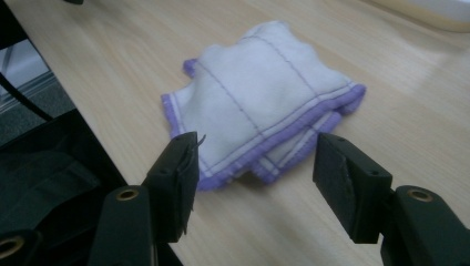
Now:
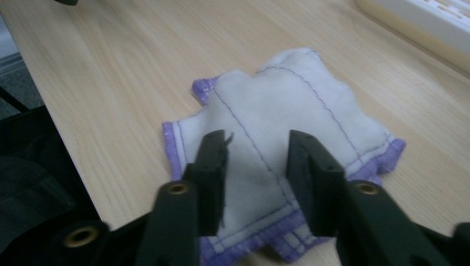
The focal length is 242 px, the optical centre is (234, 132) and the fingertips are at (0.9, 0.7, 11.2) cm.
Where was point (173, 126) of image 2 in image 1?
[170, 96]
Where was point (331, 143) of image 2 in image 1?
[292, 87]
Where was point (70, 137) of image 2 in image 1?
[90, 116]
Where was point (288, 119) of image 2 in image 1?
[255, 71]
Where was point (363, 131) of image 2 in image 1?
[321, 77]
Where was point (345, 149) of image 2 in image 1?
[303, 90]
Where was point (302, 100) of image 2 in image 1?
[265, 56]
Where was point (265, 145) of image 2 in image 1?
[237, 92]
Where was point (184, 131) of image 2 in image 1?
[179, 98]
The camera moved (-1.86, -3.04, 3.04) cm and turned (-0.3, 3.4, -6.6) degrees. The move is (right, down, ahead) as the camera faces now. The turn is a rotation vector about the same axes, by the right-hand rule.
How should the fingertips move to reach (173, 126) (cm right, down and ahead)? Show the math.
Match in image 1: (170, 96)
Lens distortion: small
With the camera's turn undone = (170, 96) rotated by (0.3, -3.4, 6.6) degrees = (159, 86)
Parallax in y = 86 - 126 = -40 px
Pixels from centre = 86 - 132 = -46 px
Depth = (focal length × move down - pixels from centre × move ahead) / parallax = (242 × (-3.04) - (-46) × 3.04) / (-40) = (-735.68 - (-139.84)) / (-40) = -595.84 / (-40) = 14.9 cm
Right of the camera = (x - centre x) × depth / focal length = (173 - 234) × 14.9 / 242 = -3.8 cm
Down from the camera = (y - centre y) × depth / focal length = (126 - 132) × 14.9 / 242 = -0.4 cm
Offset = (right, down, depth) - fingertips = (-3.8, -0.4, 14.9) - (0.9, 0.7, 11.2) = (-4.7, -1.1, 3.7) cm
If I closed now, would that point be between the fingertips? no
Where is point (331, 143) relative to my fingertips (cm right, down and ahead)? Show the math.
Match in image 1: (292, 87)
Lens distortion: small
With the camera's turn undone = (292, 87) rotated by (0.3, -3.4, 6.6) degrees = (282, 92)
Parallax in y = 92 - 143 = -51 px
Pixels from centre = 92 - 132 = -40 px
Depth = (focal length × move down - pixels from centre × move ahead) / parallax = (242 × (-3.04) - (-40) × 3.04) / (-51) = (-735.68 - (-121.6)) / (-51) = -614.08 / (-51) = 12.0 cm
Right of the camera = (x - centre x) × depth / focal length = (331 - 234) × 12.0 / 242 = 4.8 cm
Down from the camera = (y - centre y) × depth / focal length = (143 - 132) × 12.0 / 242 = 0.5 cm
Offset = (right, down, depth) - fingertips = (4.8, 0.5, 12.0) - (0.9, 0.7, 11.2) = (3.9, -0.2, 0.8) cm
If I closed now, would that point be between the fingertips? maybe
